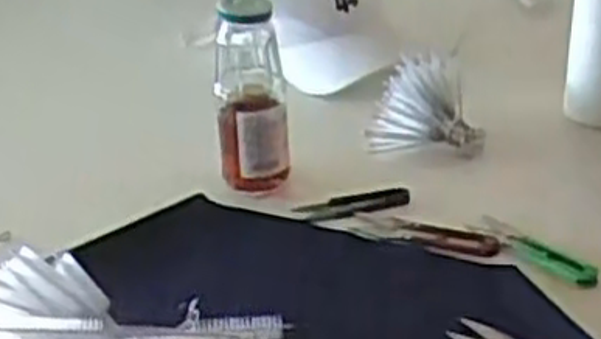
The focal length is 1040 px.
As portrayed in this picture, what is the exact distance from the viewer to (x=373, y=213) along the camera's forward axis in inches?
33.86

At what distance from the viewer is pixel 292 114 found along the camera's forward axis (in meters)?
0.943

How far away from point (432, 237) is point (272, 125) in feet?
0.563

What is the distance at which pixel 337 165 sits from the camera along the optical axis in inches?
36.09

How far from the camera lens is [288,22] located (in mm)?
1111

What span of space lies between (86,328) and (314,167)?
38.0 centimetres

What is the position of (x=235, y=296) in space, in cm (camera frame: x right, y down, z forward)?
(-4.9, 9.4, 76.7)

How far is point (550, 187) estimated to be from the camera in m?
0.874

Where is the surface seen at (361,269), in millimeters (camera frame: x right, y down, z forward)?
(46, 77, 796)

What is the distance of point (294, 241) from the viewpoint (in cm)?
84.2

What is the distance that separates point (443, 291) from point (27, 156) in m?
0.381

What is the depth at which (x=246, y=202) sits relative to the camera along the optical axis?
897 mm

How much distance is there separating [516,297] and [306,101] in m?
0.337

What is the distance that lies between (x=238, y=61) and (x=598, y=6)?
0.295 m

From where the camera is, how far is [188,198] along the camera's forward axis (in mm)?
909

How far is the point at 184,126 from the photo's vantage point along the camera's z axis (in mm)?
1225

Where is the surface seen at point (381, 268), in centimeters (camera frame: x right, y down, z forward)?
(6.2, 7.6, 79.8)
